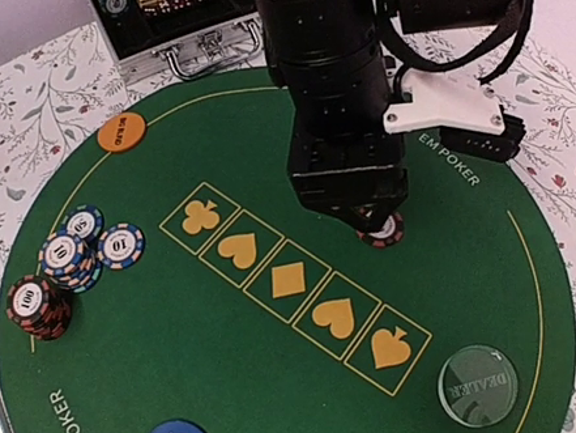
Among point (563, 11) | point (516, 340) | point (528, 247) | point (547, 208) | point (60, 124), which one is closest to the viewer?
point (516, 340)

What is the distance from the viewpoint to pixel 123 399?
28.2 centimetres

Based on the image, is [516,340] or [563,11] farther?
[563,11]

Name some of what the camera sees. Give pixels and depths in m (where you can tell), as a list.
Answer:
- clear dealer disc [478, 385]
- orange button [120, 132]: 0.405 m

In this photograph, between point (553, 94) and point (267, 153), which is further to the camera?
point (553, 94)

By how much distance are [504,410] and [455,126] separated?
0.20 m

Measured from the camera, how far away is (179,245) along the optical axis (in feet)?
1.13

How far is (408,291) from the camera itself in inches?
12.81

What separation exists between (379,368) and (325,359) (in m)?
0.04

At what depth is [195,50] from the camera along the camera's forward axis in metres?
0.46

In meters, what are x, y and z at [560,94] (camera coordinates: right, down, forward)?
(0.328, -0.154, 0.458)

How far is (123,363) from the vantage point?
29.6cm

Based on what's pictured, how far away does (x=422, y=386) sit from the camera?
0.939 feet

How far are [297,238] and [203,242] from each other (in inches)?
2.92

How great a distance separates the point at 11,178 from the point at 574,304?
0.53 meters

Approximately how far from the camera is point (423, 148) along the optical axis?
40.0cm

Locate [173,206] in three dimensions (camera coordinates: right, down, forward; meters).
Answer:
(-0.096, -0.009, 0.365)

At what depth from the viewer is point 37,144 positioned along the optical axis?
40.9 centimetres
